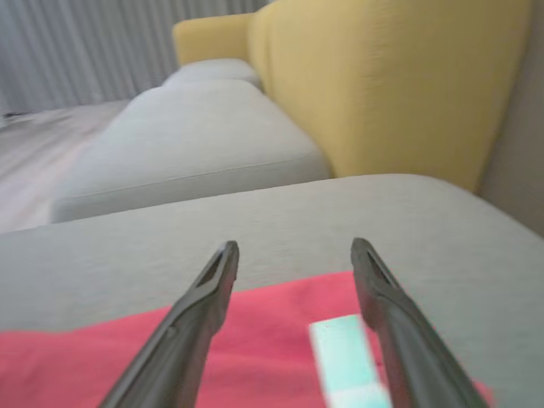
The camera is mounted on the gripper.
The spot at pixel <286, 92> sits 42 inches from the camera.
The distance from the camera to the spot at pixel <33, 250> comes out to 12 inches.
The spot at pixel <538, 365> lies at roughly 6 inches from the camera.
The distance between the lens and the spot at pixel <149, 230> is 12 inches.
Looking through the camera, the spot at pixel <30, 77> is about 122 inches away.
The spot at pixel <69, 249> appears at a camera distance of 11 inches.
